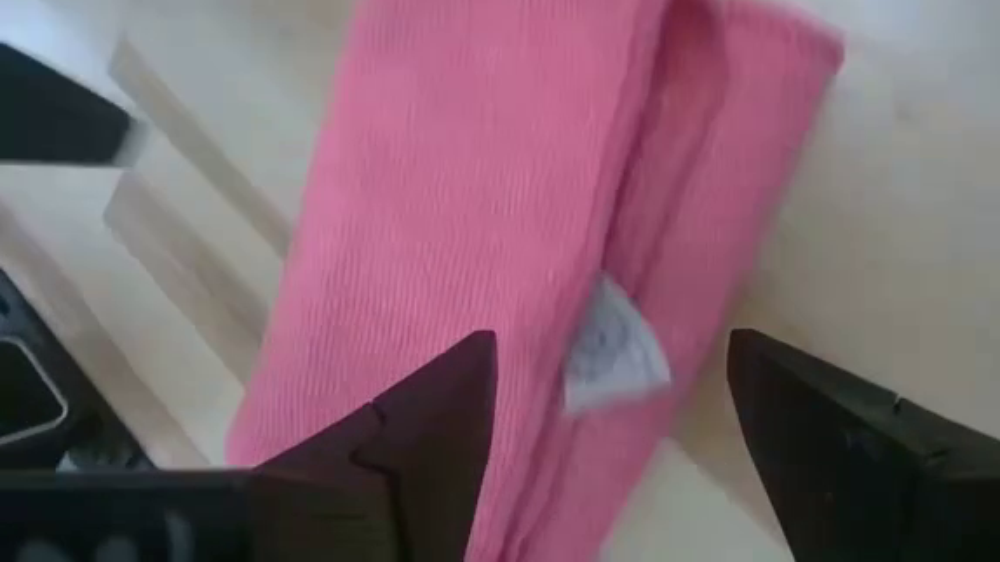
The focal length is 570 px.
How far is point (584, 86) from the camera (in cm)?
11.9
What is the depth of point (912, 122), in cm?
10.7
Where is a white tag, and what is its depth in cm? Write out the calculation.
Location: (610, 350)
Edge pixels: (591, 289), (621, 402)
Apparent span = √((621 - 591)² + (402 - 289)²) = 117 px
Physical span ≈ 2.5 cm
Depth = focal length · physical span / apparent span = 570 · 2.5 / 117 = 12.2 cm
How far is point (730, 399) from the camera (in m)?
0.123
